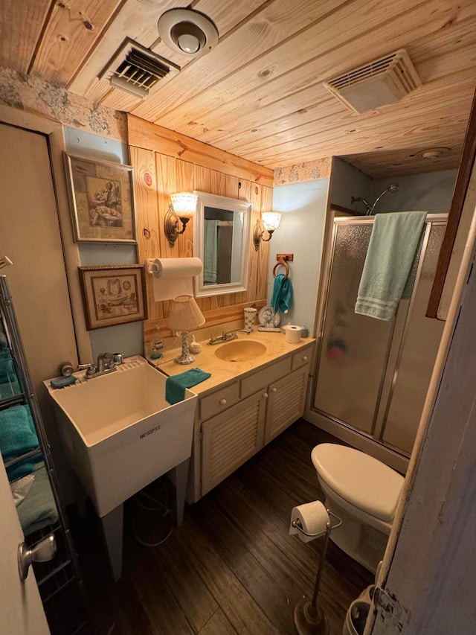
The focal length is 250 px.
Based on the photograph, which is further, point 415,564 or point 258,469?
point 258,469

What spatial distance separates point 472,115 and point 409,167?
1817 mm

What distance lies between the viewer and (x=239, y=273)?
2047mm

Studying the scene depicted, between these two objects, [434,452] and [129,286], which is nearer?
[434,452]

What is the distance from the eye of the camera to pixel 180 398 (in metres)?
1.27

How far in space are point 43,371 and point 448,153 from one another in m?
2.75

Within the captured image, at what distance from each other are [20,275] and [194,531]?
157 cm

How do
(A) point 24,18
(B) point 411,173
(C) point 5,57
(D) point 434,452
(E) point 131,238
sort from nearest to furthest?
(D) point 434,452, (A) point 24,18, (C) point 5,57, (E) point 131,238, (B) point 411,173

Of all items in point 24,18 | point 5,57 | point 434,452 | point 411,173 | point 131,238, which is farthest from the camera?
point 411,173

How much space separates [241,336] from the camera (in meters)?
2.06

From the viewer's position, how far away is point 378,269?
1698mm

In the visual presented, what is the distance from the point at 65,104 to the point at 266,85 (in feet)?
2.96

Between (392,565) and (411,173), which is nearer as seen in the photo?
(392,565)

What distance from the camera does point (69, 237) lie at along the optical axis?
1.22 meters

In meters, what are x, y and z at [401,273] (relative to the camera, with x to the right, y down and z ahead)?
(1.06, -0.29, 1.62)

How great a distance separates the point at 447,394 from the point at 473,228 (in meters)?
0.19

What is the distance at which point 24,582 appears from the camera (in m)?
0.51

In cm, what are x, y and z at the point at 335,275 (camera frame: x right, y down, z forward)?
(77, -33, 197)

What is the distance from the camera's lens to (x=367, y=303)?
176cm

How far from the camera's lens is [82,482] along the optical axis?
3.78ft

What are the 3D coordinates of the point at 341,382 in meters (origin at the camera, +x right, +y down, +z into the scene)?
(0.86, 0.53, 2.05)

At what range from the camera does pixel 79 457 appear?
1053 millimetres

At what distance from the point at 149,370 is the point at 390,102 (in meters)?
1.74
